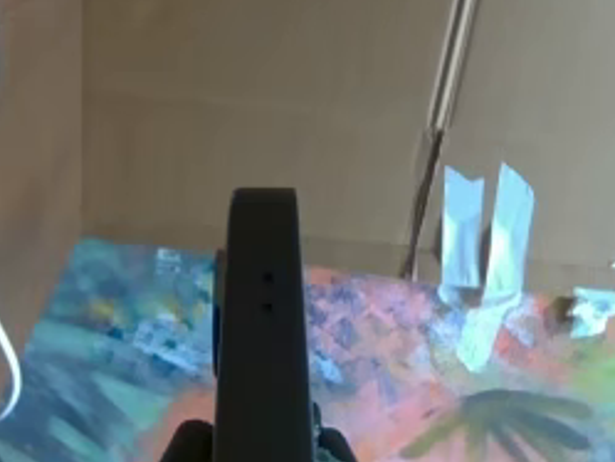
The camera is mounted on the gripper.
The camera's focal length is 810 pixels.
lens-to-surface at (97, 235) distance (meters):
1.06
the surface at (371, 411) range from camera (meters):
1.22
the surface at (359, 334) depth estimate (meters):
1.15
camera depth of the surface at (537, 119) (meters):
0.99
distant one of the surface at (349, 319), the surface at (487, 112):
surface at (349, 319)
point-to-point distance the surface at (20, 55)–the surface at (537, 119) (meters):
0.61
